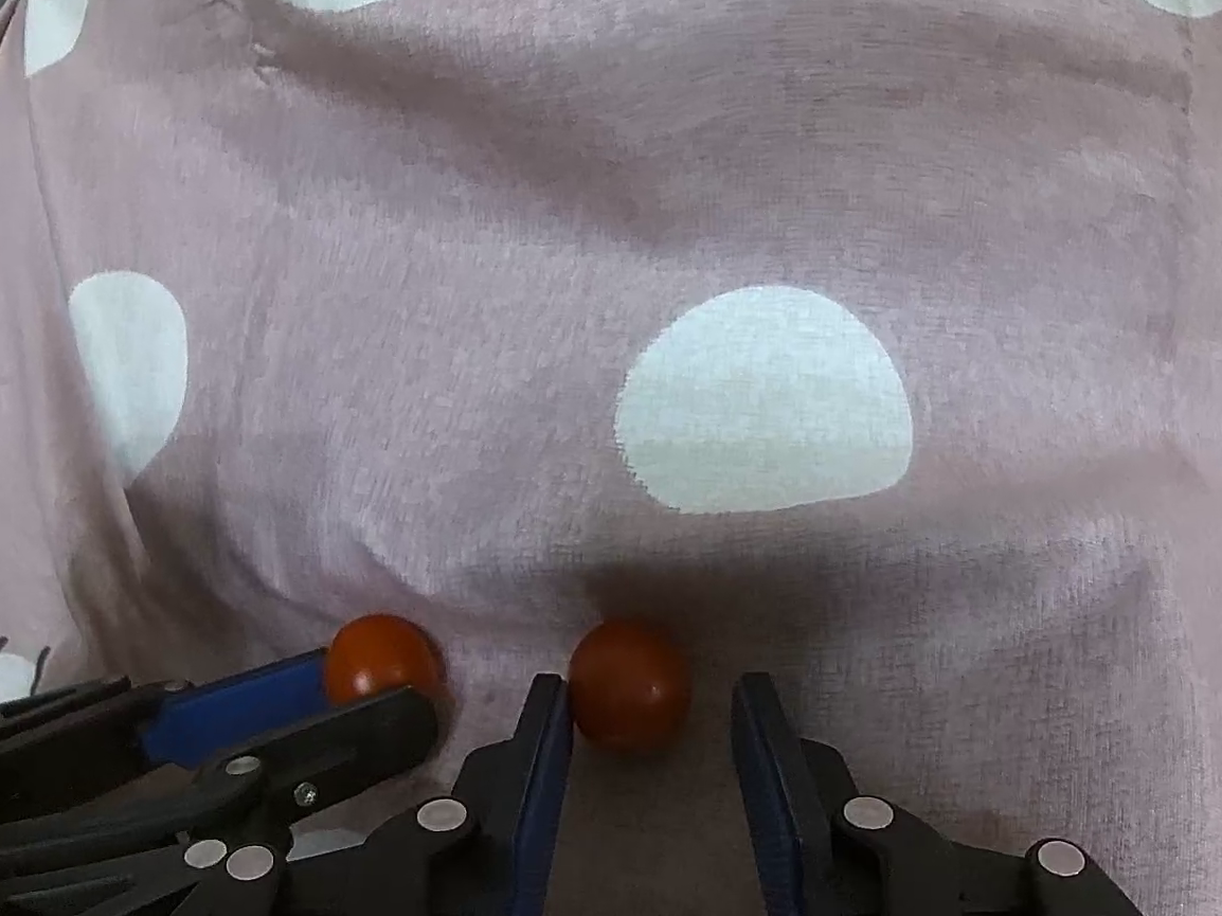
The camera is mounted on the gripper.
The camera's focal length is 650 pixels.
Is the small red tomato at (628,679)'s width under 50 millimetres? Yes.
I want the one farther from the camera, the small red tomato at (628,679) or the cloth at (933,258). Looking at the small red tomato at (628,679) and the cloth at (933,258), the one further back is the cloth.
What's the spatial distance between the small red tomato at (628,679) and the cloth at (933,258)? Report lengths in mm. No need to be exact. Taking depth into account, the small red tomato at (628,679) and the cloth at (933,258) are 121 millimetres apart.
